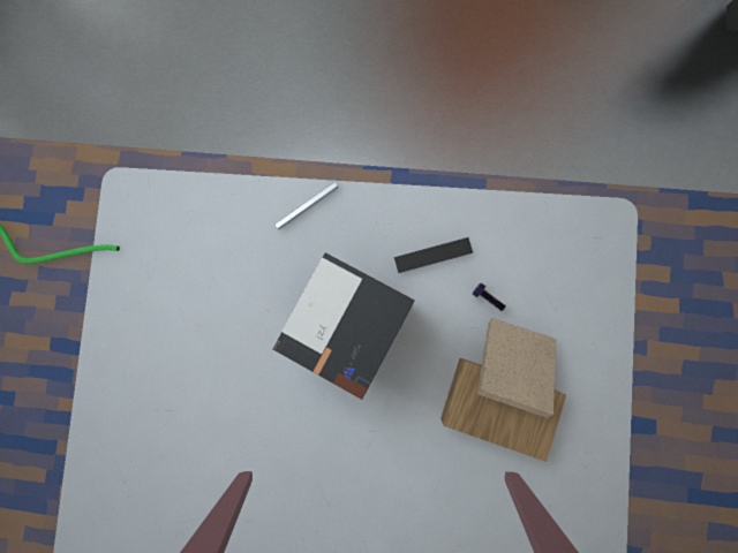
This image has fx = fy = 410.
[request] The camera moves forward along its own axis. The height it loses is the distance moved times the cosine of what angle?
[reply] Around 6 deg
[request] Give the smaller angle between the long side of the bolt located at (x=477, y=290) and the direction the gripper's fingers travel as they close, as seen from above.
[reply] Around 38 deg
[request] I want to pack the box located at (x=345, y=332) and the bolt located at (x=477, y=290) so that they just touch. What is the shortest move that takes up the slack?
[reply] Around 6.3 centimetres
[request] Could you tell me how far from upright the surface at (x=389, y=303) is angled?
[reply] Around 90 deg
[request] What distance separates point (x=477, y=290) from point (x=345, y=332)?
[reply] Around 15.2 centimetres
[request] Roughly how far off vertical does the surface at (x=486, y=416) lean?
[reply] Around 90 deg
